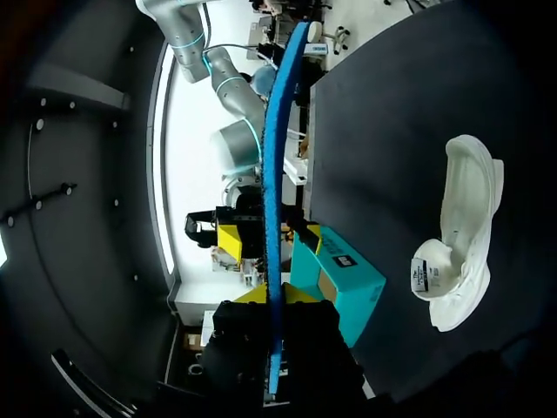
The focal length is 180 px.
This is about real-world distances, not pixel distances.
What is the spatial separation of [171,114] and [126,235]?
90.45 inches

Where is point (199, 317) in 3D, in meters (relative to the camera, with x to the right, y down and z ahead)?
(-1.550, 2.083, 3.034)

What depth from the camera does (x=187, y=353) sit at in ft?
7.245

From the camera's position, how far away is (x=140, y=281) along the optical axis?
2.728m

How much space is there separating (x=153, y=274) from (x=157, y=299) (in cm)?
56.0

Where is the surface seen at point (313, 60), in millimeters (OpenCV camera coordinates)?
(611, -2546, 2226)

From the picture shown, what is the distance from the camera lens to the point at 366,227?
465mm

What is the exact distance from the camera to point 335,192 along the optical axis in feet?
2.116

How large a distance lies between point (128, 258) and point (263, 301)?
3671 mm

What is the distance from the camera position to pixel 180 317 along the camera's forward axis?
9.843ft

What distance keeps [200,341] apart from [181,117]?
12.346 ft

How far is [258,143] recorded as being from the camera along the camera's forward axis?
0.364 metres

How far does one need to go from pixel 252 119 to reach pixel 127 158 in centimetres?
315.2

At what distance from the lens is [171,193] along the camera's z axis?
2.883 m

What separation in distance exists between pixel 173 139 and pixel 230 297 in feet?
10.047

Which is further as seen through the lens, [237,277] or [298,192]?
[237,277]

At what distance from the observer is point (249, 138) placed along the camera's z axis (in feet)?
1.166

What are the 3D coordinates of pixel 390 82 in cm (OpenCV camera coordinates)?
(27.4, -31.8, 29.5)

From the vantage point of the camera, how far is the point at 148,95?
6.567 feet

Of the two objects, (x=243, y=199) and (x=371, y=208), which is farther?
(x=371, y=208)

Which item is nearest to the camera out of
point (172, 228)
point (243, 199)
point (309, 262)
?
point (243, 199)

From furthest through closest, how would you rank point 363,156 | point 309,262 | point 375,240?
point 309,262 > point 363,156 > point 375,240

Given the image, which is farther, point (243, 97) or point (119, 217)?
point (119, 217)
